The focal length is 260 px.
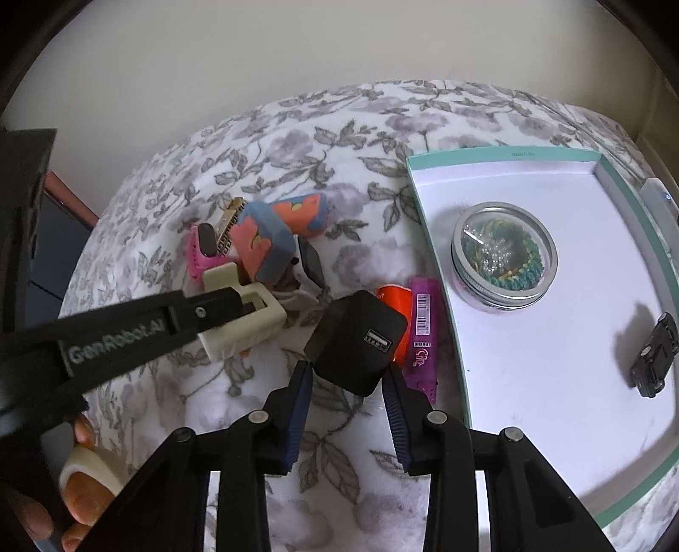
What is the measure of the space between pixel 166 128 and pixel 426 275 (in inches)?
28.03

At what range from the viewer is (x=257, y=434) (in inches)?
2.72

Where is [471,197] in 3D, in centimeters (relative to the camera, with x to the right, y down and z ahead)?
(10.4, -8.2, 18.4)

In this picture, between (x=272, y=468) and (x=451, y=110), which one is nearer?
(x=272, y=468)

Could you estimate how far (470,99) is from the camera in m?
0.242

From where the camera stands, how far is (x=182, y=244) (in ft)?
0.873

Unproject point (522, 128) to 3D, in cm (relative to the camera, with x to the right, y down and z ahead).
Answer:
(20.9, -19.9, 20.3)

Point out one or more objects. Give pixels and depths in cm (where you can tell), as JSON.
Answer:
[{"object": "small black toy car", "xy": [653, 356]}, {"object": "round tin", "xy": [503, 257], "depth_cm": 13.6}, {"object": "black charger block", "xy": [356, 339], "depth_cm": 10.3}, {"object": "purple lighter", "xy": [422, 336], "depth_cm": 14.8}, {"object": "orange tube", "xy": [397, 305]}, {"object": "teal-rimmed tray", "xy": [449, 297]}]

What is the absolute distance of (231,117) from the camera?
408 millimetres

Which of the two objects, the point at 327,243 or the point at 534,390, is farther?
the point at 327,243

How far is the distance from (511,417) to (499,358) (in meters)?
0.038

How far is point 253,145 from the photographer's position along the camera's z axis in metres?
0.310

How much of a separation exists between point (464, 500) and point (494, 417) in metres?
0.103

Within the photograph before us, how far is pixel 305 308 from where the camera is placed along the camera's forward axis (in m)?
0.187

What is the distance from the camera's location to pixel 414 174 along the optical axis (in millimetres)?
192

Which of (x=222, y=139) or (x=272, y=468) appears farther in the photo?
(x=222, y=139)

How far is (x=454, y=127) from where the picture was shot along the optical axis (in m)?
0.225

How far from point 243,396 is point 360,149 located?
25.4 cm
